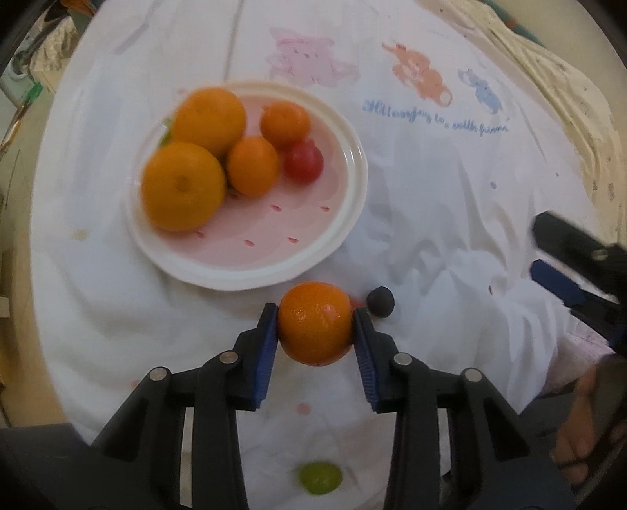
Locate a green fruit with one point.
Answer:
(319, 476)

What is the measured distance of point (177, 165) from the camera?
0.124 metres

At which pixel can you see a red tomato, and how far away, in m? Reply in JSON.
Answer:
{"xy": [304, 164], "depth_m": 0.177}

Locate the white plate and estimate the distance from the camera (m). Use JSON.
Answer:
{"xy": [344, 220], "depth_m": 0.172}

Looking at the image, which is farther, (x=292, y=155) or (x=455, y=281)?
(x=455, y=281)

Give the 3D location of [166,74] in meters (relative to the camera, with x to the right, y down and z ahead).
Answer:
(-0.170, -0.202, 0.180)

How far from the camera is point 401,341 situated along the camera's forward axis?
0.572 ft

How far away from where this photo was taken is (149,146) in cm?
15.7

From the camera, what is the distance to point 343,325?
11.0cm

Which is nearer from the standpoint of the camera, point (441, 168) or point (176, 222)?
point (176, 222)

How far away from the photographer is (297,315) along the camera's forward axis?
109 millimetres

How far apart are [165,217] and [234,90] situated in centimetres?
14.3

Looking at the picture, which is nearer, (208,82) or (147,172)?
(147,172)

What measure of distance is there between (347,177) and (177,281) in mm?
153

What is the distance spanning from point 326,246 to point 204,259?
0.086 meters

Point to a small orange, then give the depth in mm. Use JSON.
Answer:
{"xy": [314, 324], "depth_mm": 106}

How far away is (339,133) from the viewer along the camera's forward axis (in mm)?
194

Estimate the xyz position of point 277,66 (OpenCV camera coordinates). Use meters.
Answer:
(-0.043, -0.213, 0.216)

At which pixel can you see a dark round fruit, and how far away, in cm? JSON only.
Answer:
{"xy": [380, 302], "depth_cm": 17.3}

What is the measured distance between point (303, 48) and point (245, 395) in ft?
1.154

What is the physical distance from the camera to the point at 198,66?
19.2 cm

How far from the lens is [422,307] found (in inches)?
7.34
